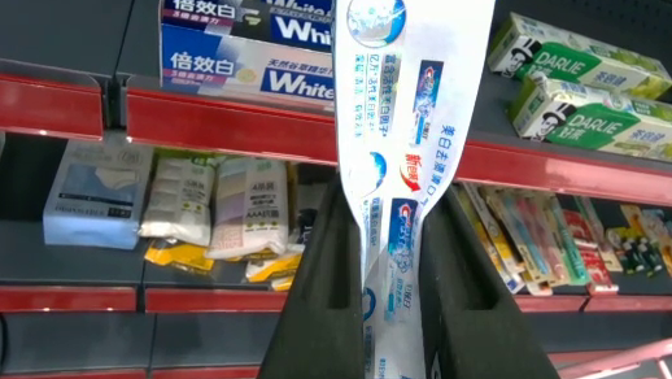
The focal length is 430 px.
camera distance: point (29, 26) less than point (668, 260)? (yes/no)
Yes.
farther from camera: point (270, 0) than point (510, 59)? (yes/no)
No.
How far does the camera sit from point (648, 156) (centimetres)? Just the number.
46.2
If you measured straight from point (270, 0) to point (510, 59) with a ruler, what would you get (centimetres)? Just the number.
26.3
